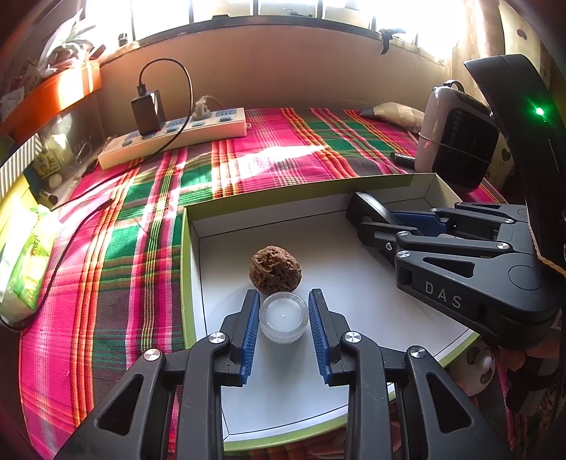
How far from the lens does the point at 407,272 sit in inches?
3.56

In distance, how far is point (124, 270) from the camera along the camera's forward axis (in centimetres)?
14.4

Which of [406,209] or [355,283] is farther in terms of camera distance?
[406,209]

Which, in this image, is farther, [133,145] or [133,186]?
[133,145]

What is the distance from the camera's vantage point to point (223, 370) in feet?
0.210

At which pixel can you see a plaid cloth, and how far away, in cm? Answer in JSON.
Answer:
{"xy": [149, 219], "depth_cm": 18.0}

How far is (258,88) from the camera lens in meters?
0.396

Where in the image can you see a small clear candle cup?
(283, 316)

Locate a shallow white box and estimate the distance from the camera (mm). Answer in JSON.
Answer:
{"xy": [357, 279], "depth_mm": 145}

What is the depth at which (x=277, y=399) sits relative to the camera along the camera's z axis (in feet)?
0.316

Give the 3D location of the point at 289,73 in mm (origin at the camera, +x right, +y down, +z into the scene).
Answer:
(14, -370, 379)

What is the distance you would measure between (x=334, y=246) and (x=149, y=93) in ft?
1.085

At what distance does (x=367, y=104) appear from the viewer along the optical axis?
45.1 centimetres

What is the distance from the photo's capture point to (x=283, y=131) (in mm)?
305

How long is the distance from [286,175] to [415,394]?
21.4 cm

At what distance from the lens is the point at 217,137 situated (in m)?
0.278

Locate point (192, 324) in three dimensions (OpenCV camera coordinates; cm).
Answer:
(-4.6, 4.3, 9.8)

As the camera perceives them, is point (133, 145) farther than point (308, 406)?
Yes

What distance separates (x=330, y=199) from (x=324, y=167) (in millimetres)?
82

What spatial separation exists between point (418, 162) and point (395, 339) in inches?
8.45

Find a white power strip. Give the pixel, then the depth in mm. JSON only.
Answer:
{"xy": [200, 135], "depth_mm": 270}
